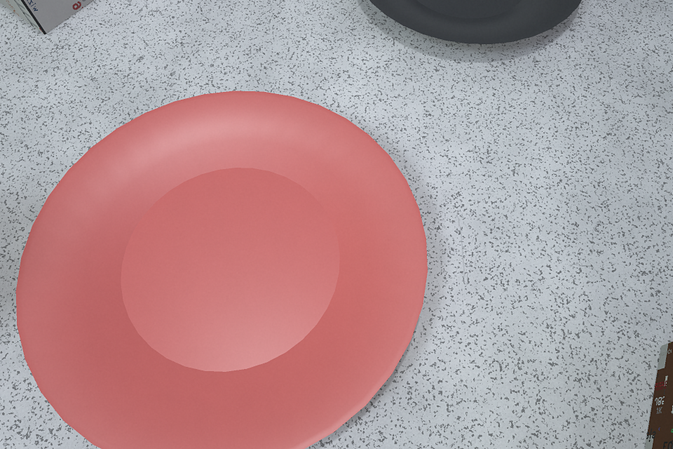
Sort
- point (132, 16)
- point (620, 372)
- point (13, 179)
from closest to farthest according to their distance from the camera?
1. point (620, 372)
2. point (13, 179)
3. point (132, 16)

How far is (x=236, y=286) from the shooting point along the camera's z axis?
245mm

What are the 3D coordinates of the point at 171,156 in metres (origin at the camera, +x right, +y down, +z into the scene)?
(-0.091, -0.038, 0.272)

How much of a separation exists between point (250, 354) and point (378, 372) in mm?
61

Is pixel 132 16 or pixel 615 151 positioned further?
pixel 132 16

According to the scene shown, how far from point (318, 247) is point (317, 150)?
5.5 cm

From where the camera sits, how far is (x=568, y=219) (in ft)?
0.865

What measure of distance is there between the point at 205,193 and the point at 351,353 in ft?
0.387

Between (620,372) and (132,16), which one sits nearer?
(620,372)

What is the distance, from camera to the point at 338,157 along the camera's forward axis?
26.7 cm

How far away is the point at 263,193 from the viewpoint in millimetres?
268

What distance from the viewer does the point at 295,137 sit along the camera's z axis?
0.898 feet

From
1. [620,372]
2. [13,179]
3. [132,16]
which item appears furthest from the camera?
[132,16]

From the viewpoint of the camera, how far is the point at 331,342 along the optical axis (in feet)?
0.744

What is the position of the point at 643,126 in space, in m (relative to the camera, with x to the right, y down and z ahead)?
(0.181, -0.058, 0.290)

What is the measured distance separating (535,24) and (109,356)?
0.307 metres

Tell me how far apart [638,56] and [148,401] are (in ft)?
1.138

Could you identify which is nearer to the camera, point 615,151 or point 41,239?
point 41,239

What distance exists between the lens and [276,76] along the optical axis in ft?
1.016

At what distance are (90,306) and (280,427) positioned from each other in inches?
4.29

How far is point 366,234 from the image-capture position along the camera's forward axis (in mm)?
250

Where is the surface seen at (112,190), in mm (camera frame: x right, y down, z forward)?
(-119, -18, 261)

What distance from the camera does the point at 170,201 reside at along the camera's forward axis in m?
0.266
